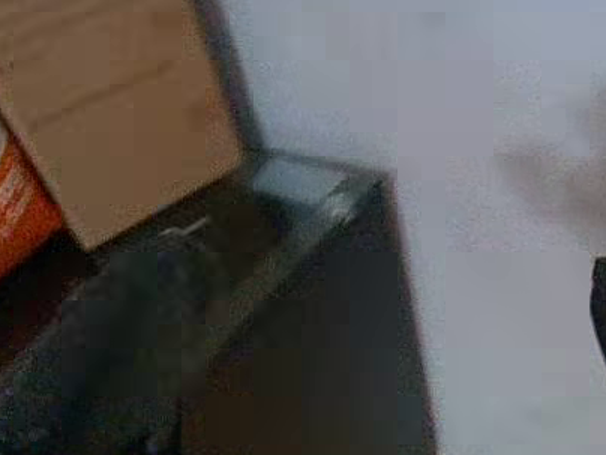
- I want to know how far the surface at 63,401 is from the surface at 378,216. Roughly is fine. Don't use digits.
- Fifty-three centimetres.
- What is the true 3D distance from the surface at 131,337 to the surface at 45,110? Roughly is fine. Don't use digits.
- Forty-nine centimetres.
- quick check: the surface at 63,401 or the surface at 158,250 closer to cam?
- The surface at 63,401.
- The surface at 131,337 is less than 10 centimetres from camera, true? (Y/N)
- Y.
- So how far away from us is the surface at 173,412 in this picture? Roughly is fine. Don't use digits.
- Eight centimetres.
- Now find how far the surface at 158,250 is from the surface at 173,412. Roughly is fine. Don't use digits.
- Two centimetres.
